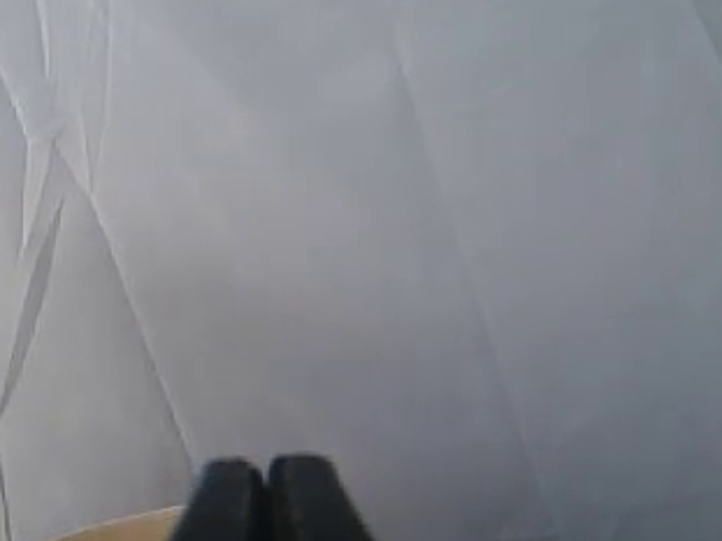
Can you tell how far pixel [305, 437] is from the camera? Roughly 0.856m.
how far away is pixel [674, 159] from the camera in this shot Roughly 0.781m.
If I drew a straight line from pixel [690, 40] to pixel [565, 244], how long would it be? Roughly 0.156m.
What's the 3D distance pixel [674, 159] to pixel [688, 101]? Roughly 0.039m.
What's the camera's distance to pixel [114, 149]? Roughly 0.803m.
From pixel [500, 535], how far is pixel [114, 149]? Roughly 0.400m.
I'd like the distance from the camera to pixel [565, 244]. Roughly 0.802m.
